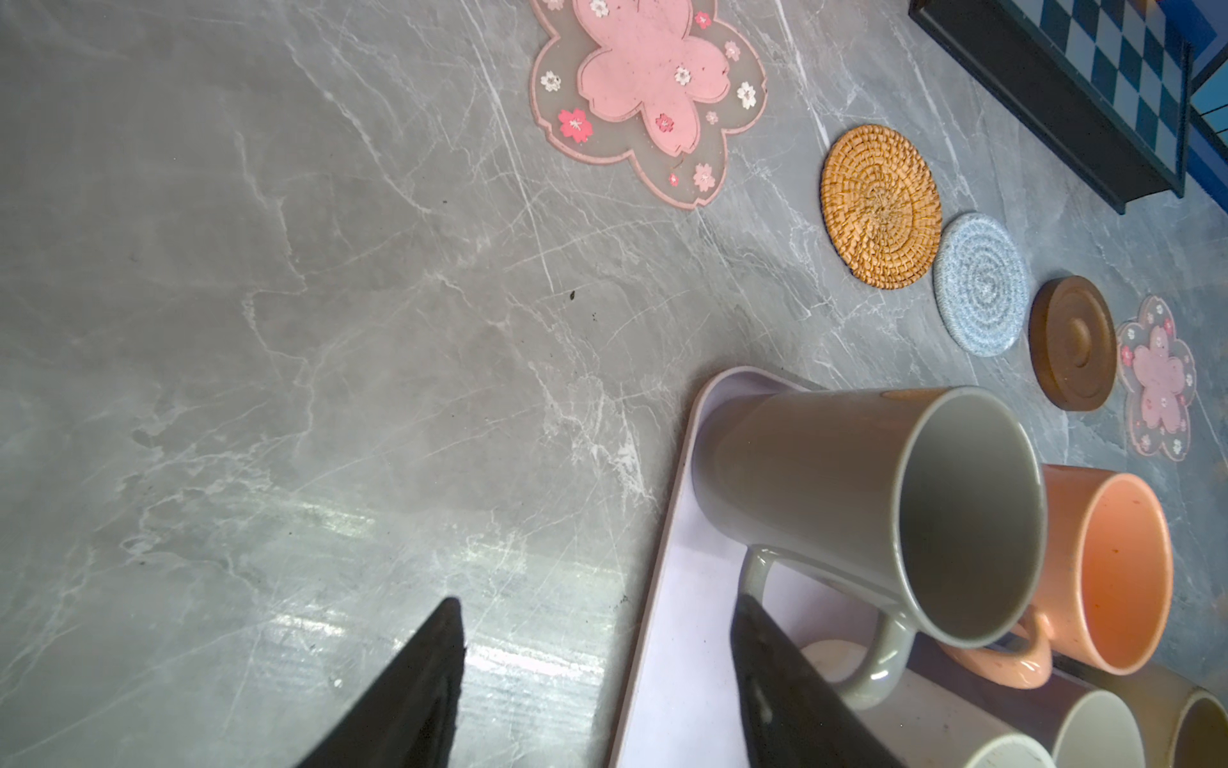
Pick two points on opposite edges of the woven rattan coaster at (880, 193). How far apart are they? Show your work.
Real size ≈ 10.7 cm
Edges: (852, 130), (910, 283)
Size in pixels = √((910 - 852)² + (283 - 130)²) = 164 px
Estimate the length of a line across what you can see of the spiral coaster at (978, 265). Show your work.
Real size ≈ 10.5 cm
Edges: (981, 214), (981, 356)
Size in pixels = 356 - 214 = 142 px
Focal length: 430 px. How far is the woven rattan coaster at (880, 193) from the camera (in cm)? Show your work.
Depth = focal length × real size / size in pixels = 430 × 10.7 / 164 = 28.1 cm
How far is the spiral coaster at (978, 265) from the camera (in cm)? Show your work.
Depth = focal length × real size / size in pixels = 430 × 10.5 / 142 = 31.8 cm
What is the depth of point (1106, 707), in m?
0.214
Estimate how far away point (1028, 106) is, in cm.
36.6
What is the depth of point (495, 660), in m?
0.200
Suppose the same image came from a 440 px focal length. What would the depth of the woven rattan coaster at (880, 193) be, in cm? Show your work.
Depth = focal length × real size / size in pixels = 440 × 10.7 / 164 = 28.7 cm
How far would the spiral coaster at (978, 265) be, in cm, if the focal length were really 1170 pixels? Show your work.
Depth = focal length × real size / size in pixels = 1170 × 10.5 / 142 = 86.5 cm
